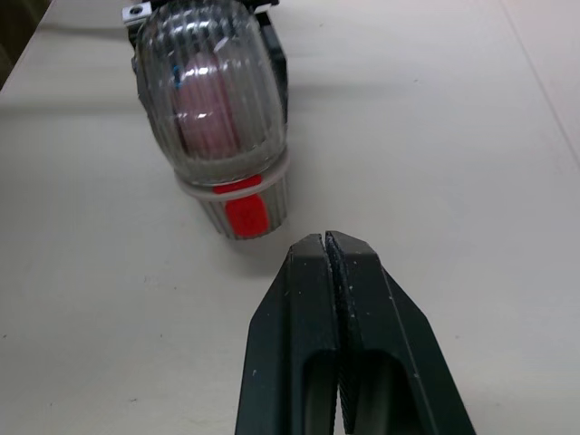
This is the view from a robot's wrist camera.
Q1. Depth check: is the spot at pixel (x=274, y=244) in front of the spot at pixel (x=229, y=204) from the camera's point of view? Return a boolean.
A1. False

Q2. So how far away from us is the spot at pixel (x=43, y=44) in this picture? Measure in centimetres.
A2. About 27.8 centimeters

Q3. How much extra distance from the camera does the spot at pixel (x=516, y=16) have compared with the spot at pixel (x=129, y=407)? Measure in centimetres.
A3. About 12.9 centimeters

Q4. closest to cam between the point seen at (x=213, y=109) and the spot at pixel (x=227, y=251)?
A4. The point seen at (x=213, y=109)

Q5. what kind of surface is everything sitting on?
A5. it's a plain, whitish flat surface with a few small specks on it.

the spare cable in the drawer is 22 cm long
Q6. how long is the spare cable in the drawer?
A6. 22 cm

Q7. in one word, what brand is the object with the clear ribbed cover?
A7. unknown

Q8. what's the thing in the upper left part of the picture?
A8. a clear ribbed light, maybe a bike light

